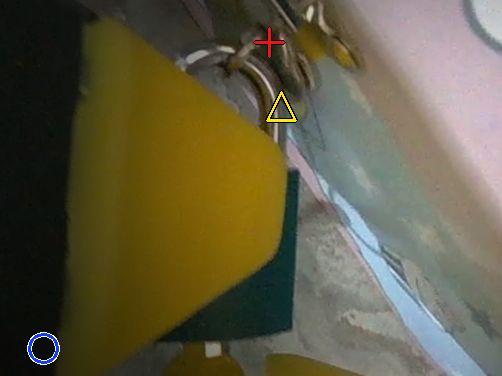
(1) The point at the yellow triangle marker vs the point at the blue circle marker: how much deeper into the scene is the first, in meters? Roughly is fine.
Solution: 0.04 metres
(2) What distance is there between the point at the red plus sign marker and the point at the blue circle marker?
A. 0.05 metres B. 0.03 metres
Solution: A.
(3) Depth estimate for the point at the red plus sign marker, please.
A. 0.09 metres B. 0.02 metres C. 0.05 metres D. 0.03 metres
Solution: A.
